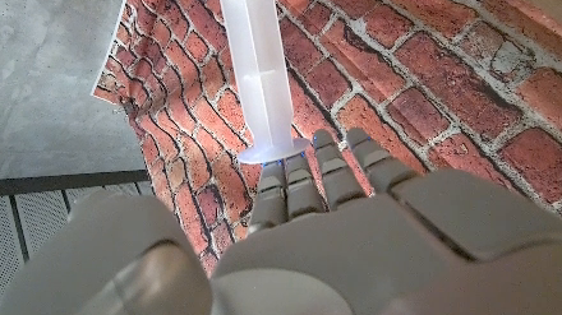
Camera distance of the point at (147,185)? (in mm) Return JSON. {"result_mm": 1751}
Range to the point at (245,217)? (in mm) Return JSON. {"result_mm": 639}
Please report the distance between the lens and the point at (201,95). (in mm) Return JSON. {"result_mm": 737}
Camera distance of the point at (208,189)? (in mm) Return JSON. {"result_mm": 721}
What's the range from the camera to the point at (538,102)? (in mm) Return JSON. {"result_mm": 423}
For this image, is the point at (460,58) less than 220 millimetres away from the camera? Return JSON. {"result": false}
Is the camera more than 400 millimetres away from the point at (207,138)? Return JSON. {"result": true}
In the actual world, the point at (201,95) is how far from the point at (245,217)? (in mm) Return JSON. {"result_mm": 323}
